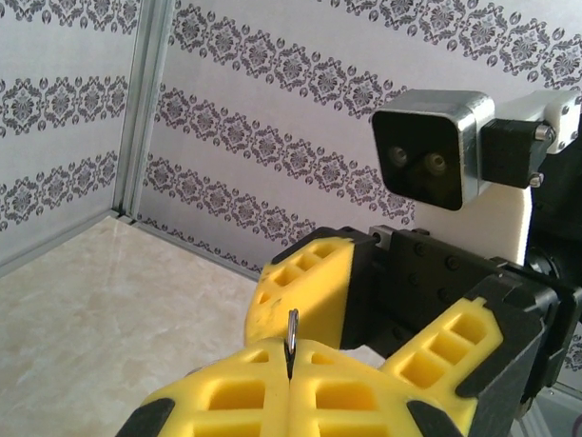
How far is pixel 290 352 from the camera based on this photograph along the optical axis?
0.08 m

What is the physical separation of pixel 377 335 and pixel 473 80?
0.49 m

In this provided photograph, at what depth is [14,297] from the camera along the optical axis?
454mm

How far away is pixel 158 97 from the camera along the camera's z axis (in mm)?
662

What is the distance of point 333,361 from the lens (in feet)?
0.26

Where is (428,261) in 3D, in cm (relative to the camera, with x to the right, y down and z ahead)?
(6.1, 1.9, 16.5)

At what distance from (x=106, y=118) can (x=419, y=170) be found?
60.1cm

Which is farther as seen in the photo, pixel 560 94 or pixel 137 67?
pixel 137 67

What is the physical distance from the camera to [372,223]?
2.156 feet

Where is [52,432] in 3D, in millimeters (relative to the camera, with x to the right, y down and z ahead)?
(-223, 200, 342)

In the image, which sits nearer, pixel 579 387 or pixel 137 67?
pixel 137 67

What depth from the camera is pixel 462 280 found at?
0.505 ft

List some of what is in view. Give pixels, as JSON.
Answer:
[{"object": "thin split ring", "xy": [292, 327]}]

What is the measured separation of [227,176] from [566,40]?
0.54 meters

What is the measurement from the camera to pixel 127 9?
1.840ft

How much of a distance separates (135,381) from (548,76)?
662 millimetres

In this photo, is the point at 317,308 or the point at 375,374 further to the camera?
the point at 317,308

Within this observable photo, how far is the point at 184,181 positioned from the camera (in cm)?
71.3
